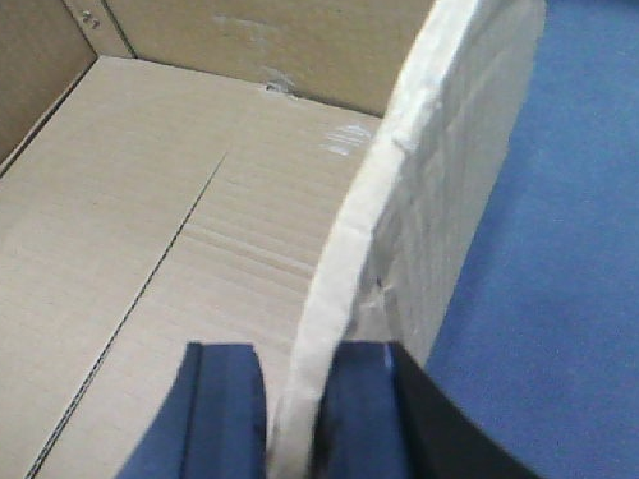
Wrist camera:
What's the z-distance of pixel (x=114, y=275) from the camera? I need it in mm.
about 333 mm
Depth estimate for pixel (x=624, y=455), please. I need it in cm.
about 46.1 cm
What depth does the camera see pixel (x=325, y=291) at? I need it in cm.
about 10.2 cm
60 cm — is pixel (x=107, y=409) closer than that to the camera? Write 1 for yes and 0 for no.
1
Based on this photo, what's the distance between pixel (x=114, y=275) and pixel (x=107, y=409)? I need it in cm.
about 7.1 cm
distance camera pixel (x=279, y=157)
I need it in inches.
about 14.0 in
